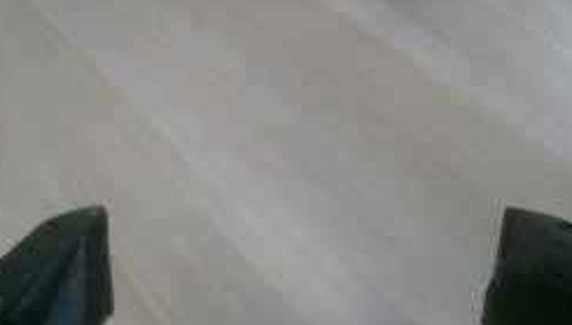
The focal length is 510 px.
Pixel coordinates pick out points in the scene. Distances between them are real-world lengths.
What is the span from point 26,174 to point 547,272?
0.468 ft

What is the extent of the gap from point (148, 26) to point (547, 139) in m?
0.140

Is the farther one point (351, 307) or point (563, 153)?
point (563, 153)

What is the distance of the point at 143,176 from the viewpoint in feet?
0.503

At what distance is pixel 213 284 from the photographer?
135 millimetres

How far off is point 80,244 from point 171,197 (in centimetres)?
6.9

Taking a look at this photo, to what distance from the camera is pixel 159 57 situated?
180 millimetres

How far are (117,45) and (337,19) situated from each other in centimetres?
8.0

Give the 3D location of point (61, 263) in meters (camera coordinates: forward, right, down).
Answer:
(0.073, -0.034, 0.015)

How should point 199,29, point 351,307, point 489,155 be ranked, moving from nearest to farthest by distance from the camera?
1. point 351,307
2. point 489,155
3. point 199,29

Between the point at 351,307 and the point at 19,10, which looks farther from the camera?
the point at 19,10

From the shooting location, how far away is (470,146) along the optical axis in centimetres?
15.9

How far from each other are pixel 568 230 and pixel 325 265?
0.066m

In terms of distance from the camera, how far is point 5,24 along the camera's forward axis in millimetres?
190

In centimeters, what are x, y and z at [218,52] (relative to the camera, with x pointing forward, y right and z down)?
(18.1, -2.4, -3.8)

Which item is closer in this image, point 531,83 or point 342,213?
point 342,213

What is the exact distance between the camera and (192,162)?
6.14 inches

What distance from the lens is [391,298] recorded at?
0.133 meters

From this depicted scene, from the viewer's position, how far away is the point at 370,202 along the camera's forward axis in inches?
5.85

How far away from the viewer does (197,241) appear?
0.464 ft

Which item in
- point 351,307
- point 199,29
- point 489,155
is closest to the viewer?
point 351,307

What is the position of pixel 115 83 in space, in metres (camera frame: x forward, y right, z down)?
(0.173, -0.059, -0.027)

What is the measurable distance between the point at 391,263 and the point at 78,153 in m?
0.101
